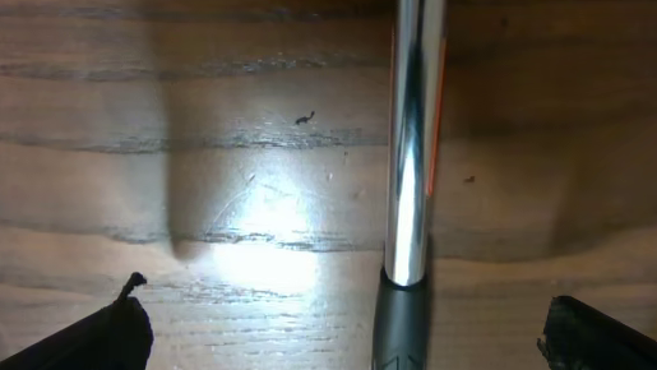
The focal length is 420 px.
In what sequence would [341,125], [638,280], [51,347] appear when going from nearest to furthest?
1. [51,347]
2. [341,125]
3. [638,280]

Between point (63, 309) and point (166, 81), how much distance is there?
0.258 feet

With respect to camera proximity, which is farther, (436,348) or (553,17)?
(436,348)

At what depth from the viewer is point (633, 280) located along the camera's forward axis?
11.2cm

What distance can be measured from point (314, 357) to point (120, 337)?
0.202 ft

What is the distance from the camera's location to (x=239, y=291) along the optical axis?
0.116 metres

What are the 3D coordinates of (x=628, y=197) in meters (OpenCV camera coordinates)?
(0.074, 0.003, 0.099)

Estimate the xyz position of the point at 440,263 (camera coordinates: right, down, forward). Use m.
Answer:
(0.030, 0.021, 0.110)

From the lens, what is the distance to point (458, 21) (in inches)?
3.16

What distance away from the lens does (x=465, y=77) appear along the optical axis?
8.6 cm

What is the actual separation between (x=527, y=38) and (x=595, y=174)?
0.126 ft

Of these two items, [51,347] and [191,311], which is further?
[191,311]

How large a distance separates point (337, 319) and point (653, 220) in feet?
0.289

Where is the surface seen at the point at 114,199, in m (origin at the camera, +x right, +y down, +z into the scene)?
(-0.052, 0.004, 0.102)

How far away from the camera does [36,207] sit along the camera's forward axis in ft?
0.341

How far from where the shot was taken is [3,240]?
10.9 centimetres

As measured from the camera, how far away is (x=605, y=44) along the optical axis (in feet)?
0.267

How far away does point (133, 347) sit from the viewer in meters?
0.092

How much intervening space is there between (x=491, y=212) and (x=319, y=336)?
62 millimetres

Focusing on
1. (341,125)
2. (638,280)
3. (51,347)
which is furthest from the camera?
(638,280)

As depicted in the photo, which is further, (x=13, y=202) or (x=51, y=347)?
(x=13, y=202)

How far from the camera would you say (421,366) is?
11.7cm

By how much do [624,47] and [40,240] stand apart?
0.473 ft
